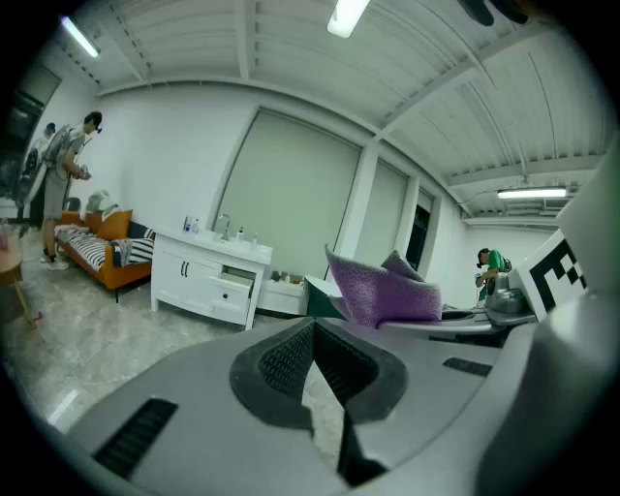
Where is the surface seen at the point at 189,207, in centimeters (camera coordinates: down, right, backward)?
(-40.9, -130.0, -126.6)

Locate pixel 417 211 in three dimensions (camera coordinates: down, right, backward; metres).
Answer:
(-0.665, 2.031, -2.424)

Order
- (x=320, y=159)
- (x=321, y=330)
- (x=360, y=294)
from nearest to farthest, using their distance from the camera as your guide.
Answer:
1. (x=321, y=330)
2. (x=360, y=294)
3. (x=320, y=159)

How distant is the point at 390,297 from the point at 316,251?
178.6 centimetres

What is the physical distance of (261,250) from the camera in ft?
4.797

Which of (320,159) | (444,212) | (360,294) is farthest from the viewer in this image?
(444,212)

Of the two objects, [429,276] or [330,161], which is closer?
[330,161]

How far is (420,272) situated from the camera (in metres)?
2.424

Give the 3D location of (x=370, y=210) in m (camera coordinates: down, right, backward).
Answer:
(-0.525, 0.871, -2.042)

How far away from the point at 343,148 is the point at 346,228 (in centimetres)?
116.7

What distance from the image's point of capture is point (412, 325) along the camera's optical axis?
0.305 ft

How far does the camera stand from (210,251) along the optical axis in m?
0.983

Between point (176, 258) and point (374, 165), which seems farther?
point (374, 165)

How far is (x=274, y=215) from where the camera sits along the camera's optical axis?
67.14 inches

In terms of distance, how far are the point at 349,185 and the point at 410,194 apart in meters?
1.150

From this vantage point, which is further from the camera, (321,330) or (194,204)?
(194,204)

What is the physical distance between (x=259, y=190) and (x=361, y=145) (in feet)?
5.288

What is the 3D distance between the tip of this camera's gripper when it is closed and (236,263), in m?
1.107

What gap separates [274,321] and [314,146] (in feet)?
7.374

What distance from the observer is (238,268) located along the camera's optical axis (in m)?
1.084

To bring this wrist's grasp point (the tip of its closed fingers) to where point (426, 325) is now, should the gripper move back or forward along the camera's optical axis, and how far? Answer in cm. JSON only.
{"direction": "back", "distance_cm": 2.5}

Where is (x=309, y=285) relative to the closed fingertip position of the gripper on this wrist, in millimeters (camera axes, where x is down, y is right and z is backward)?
(294, -26, -1157)

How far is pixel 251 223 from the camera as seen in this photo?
1.640 m

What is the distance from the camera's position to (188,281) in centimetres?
94.8

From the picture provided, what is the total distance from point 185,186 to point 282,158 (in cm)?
117.3

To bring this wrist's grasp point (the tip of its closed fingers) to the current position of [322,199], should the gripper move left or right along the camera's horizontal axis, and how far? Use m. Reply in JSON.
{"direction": "right", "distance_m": 0.129}

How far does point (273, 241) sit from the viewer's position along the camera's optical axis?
173.4 cm
